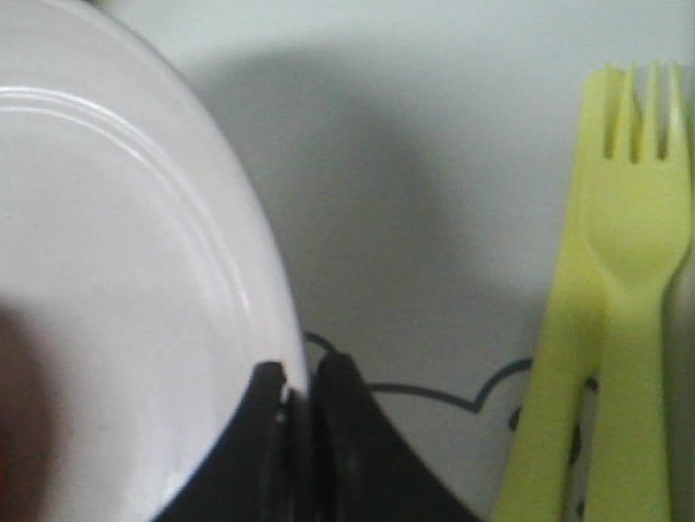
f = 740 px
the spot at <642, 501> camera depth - 6.2in
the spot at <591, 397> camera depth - 6.6in
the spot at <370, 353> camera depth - 7.9in
